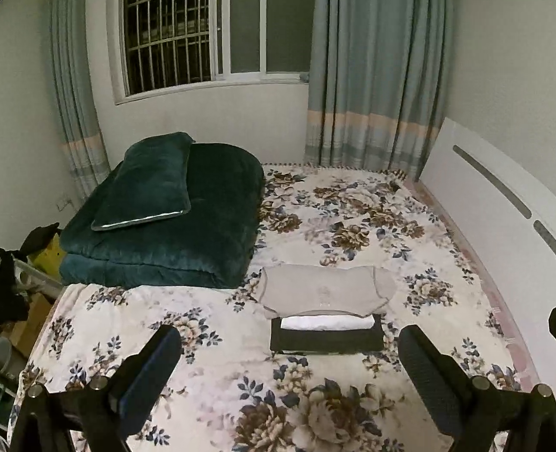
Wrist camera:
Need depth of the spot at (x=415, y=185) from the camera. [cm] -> Approx. 143.4cm
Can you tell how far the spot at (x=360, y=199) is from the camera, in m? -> Approx. 1.204m
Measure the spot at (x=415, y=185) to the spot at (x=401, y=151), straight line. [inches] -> Approx. 9.7in
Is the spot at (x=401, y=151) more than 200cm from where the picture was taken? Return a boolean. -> False
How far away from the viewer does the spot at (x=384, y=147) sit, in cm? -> Approx. 151.9cm
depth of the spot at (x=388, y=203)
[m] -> Approx. 1.192m
